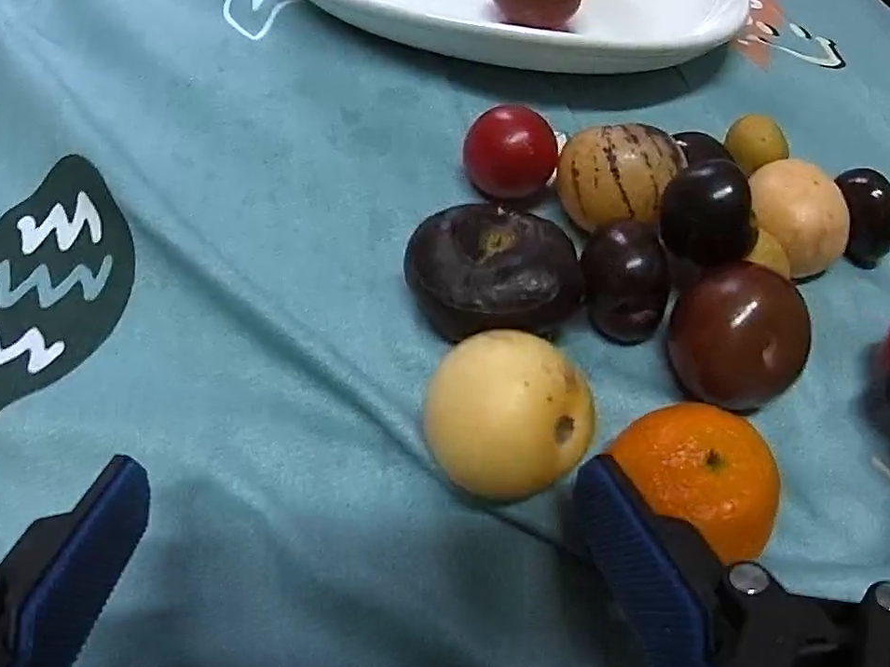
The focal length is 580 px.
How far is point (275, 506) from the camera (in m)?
0.13
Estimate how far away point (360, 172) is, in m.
0.19
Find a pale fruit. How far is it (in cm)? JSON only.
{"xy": [504, 412], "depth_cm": 10.8}
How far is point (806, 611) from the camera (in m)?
0.05
